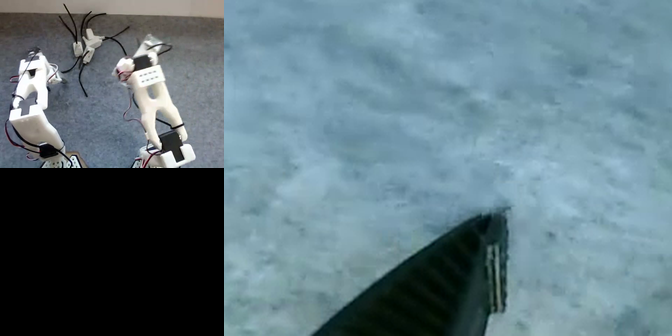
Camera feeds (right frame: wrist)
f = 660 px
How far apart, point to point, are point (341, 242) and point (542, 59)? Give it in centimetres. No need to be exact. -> approx. 5 cm
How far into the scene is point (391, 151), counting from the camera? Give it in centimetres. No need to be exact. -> approx. 11 cm
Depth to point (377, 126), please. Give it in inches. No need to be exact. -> approx. 4 in
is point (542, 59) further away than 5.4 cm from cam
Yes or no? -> yes
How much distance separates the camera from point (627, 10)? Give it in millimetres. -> approx. 97 mm
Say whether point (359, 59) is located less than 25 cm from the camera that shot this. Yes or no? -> yes
